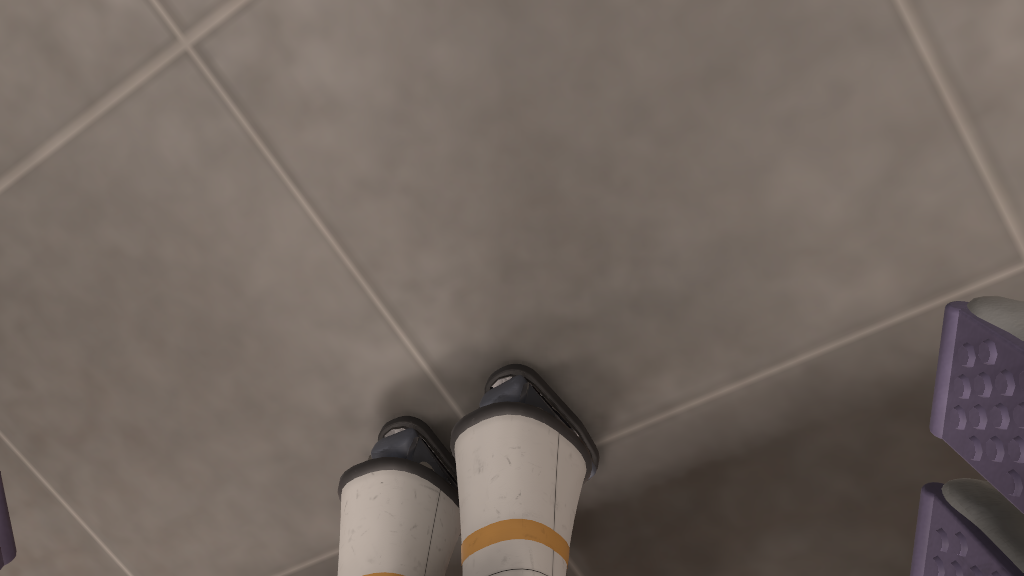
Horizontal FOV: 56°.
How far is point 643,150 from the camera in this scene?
3.062 feet

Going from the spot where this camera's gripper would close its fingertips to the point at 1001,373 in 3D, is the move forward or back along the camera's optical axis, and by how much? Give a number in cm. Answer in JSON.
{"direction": "back", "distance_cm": 1.8}

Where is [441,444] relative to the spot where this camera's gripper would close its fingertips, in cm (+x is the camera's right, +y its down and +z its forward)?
(-7.8, 15.9, 101.1)

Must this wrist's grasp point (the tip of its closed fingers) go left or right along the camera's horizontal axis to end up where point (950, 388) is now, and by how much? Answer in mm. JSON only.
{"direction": "right", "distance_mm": 61}

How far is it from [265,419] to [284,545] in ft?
0.657

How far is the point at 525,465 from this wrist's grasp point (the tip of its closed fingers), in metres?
0.823

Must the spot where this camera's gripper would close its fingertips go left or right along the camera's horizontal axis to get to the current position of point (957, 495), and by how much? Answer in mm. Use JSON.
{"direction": "right", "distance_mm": 63}

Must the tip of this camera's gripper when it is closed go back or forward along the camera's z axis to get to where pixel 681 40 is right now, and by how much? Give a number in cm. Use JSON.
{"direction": "forward", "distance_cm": 75.1}

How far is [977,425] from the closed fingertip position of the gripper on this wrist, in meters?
0.062

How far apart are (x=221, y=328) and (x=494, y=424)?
376mm

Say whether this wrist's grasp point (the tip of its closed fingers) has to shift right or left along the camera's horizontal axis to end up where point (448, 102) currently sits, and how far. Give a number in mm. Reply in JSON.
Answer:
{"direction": "left", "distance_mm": 57}

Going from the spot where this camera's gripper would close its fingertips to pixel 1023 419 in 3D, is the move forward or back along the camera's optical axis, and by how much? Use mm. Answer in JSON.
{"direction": "back", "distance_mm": 22}

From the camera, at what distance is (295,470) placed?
1214 mm

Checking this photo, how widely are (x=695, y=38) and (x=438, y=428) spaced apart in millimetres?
533

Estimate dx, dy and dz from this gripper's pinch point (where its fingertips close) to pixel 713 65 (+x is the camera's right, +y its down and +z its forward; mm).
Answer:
(189, -227, 755)

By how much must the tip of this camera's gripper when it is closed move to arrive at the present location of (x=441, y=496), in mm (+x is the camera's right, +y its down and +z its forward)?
(-72, 203, 929)

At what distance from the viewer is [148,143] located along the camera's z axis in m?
1.047

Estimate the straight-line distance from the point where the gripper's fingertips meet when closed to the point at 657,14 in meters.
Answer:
0.805

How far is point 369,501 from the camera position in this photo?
102.0 centimetres

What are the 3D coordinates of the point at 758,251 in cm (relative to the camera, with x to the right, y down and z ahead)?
(24.3, -3.6, 95.5)
